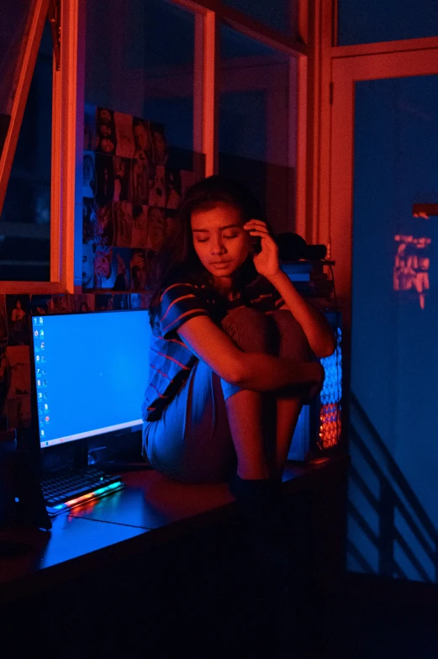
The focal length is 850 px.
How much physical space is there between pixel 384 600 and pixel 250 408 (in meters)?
1.65

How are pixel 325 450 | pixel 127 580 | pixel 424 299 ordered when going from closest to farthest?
pixel 127 580 → pixel 325 450 → pixel 424 299

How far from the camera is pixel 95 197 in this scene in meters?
2.41

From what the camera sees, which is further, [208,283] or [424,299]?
[424,299]

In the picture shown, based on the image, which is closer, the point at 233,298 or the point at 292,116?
the point at 233,298

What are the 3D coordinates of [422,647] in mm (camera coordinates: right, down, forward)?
(691, 1081, 2887)

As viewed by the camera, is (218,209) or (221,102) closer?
(218,209)

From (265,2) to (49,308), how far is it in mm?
1735

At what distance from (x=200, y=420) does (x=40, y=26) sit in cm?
108

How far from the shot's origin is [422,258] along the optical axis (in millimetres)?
3299

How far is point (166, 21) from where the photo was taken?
2.81m

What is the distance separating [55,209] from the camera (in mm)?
2322

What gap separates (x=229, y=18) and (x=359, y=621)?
7.31 feet

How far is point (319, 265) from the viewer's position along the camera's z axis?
286 centimetres

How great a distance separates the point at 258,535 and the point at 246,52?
1.95 metres

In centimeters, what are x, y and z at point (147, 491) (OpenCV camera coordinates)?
(-18, 40, 212)

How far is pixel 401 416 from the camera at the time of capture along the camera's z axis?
3334 mm

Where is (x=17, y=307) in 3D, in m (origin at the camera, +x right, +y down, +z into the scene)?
(-0.51, -0.06, 2.13)

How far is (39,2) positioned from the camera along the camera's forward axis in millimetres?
2170

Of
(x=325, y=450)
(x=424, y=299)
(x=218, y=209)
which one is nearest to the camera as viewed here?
(x=218, y=209)

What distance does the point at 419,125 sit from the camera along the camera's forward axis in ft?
10.8

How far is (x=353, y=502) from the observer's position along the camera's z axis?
3.42 m

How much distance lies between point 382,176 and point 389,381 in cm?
81
